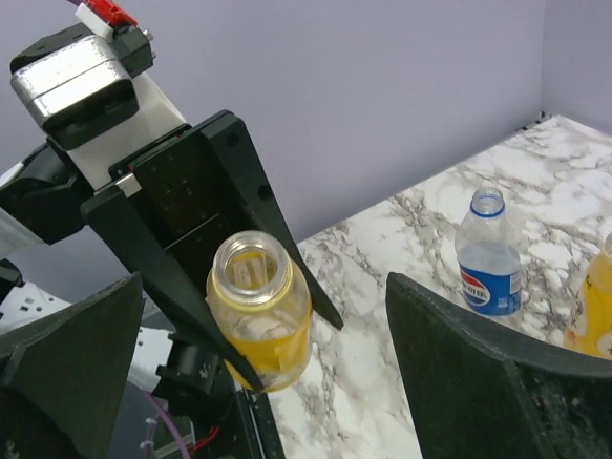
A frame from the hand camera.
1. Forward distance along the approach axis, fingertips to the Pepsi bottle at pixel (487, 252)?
roughly 17.2 centimetres
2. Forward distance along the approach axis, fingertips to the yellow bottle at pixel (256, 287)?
roughly 1.3 centimetres
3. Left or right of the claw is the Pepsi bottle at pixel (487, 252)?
right
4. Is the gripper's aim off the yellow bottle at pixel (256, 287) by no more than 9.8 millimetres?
no
